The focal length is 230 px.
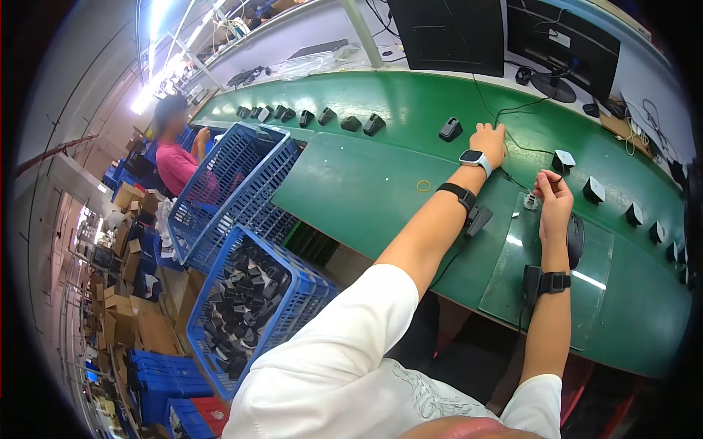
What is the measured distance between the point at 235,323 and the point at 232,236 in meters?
0.337

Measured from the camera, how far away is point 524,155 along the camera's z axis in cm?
44.2

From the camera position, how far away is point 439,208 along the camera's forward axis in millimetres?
340

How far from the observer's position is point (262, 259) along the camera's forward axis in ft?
2.373

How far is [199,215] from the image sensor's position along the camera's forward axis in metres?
1.058

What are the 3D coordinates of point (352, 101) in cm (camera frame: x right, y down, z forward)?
(-2.3, -43.9, 79.0)

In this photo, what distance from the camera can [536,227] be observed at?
0.372 metres

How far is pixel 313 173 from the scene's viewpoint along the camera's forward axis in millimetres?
680

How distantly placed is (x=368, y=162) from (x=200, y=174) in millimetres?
920

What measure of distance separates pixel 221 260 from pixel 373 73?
103.4 cm

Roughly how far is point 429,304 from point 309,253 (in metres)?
0.751

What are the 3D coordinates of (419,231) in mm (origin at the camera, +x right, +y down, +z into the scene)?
(89, 24, 322)

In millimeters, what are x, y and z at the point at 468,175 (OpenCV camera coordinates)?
(200, -72, 374)

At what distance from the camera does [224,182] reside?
1095mm

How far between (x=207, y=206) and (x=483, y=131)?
4.407 ft

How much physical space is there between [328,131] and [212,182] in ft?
2.491

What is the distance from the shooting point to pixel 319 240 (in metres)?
1.227

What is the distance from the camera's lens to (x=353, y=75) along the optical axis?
97.0 cm
